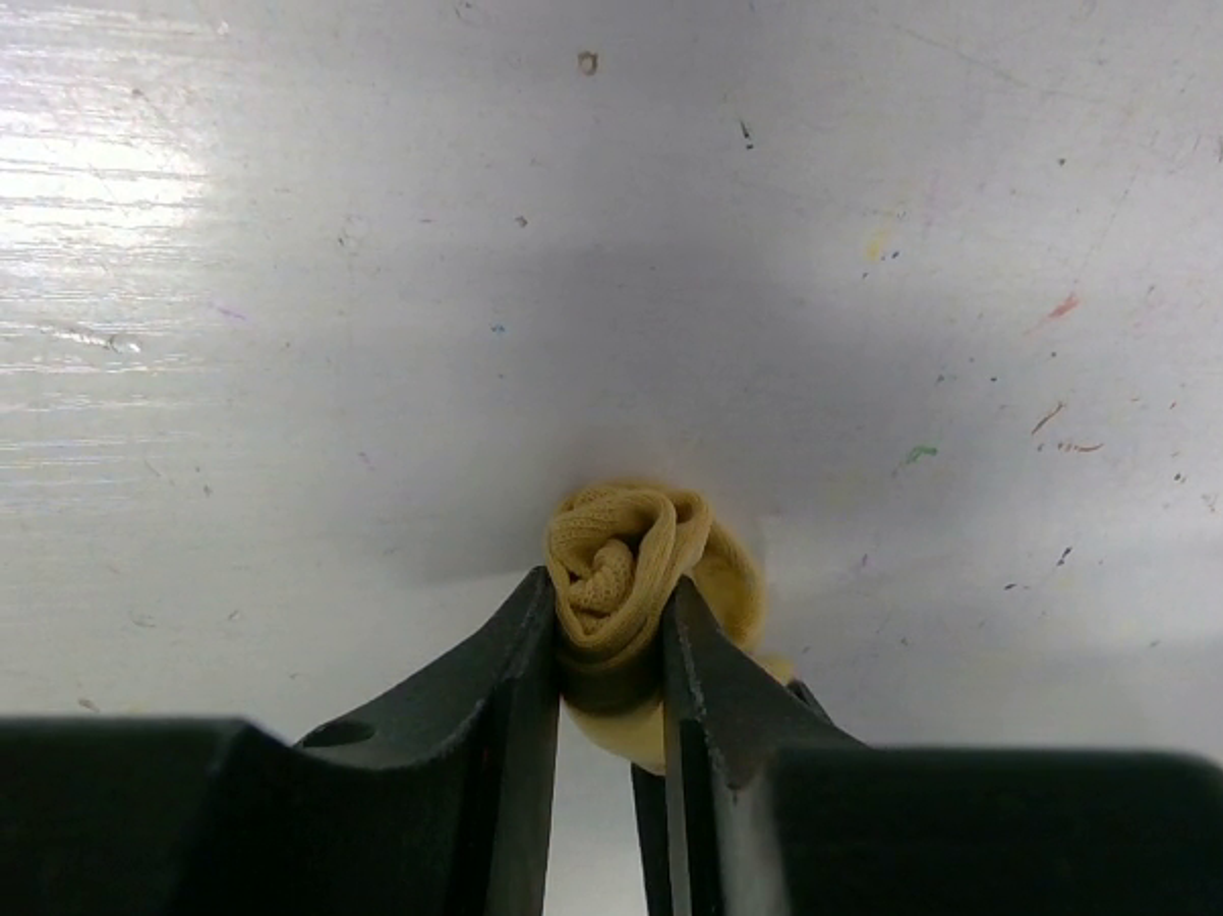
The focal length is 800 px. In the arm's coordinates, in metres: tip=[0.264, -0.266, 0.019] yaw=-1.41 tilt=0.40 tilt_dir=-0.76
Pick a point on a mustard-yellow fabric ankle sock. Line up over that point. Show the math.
Mustard-yellow fabric ankle sock: pixel (625, 540)
Where the gripper would land: (598, 545)
Gap right in the image ≈ 0.002 m
Gap up in the image ≈ 0.009 m
Image right, in the arm's axes = (cos(yaw), sin(yaw)) = (cos(-1.41), sin(-1.41)) = (0.160, -0.987)
Image up, in the arm's axes = (-sin(yaw), cos(yaw)) = (0.987, 0.160)
Move = gap right × image right + gap up × image up = 0.002 × (0.160, -0.987) + 0.009 × (0.987, 0.160) = (0.009, -0.001) m
Target = tip + move = (0.264, -0.266) + (0.009, -0.001) = (0.273, -0.267) m
Distance to move = √(0.009² + (-0.001)²) = 0.009 m
Lined up to begin with (within 0.02 m)? 0.009 < 0.02, so yes
